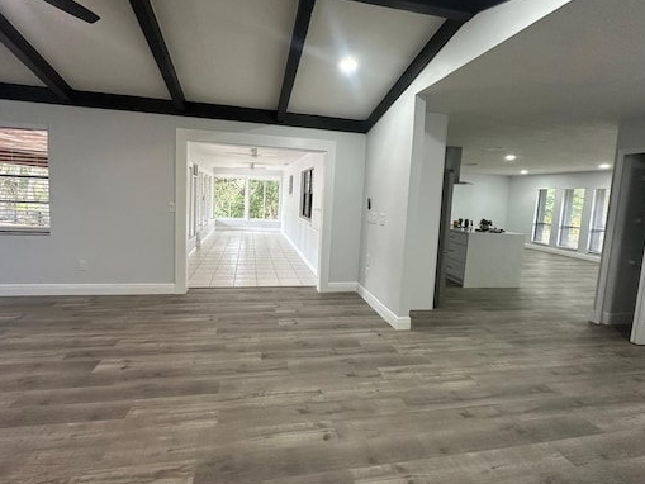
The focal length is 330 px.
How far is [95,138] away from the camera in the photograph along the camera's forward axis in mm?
4174

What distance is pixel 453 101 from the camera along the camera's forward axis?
351 centimetres

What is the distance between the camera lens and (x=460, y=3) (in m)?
2.42

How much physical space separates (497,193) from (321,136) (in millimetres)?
9564

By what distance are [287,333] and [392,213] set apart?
72.9 inches

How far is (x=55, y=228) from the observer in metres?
4.23

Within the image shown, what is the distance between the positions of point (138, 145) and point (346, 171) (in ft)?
9.53

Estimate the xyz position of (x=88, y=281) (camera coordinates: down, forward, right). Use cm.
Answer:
(52, 440, -316)

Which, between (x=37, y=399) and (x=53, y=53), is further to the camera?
(x=53, y=53)

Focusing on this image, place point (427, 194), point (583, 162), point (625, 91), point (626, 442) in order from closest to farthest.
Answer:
1. point (626, 442)
2. point (625, 91)
3. point (427, 194)
4. point (583, 162)

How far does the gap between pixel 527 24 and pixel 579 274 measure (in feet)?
23.6

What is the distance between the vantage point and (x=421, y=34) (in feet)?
9.75

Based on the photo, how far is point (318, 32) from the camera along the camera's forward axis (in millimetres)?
2956

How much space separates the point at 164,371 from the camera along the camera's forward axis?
105 inches

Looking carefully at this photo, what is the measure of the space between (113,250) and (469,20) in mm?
4812

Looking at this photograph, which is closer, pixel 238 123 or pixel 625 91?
pixel 625 91

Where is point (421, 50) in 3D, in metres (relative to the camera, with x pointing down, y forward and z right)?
(-1.91, 3.17, 0.98)

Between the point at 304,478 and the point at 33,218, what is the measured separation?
186 inches

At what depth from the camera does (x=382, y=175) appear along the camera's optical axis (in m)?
4.32

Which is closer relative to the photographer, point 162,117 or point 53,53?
point 53,53

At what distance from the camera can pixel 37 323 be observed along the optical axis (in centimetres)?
341

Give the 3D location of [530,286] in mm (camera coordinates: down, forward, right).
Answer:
(786, 6014, 3740)

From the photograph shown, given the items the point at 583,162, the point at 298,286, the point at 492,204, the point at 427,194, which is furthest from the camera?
the point at 492,204
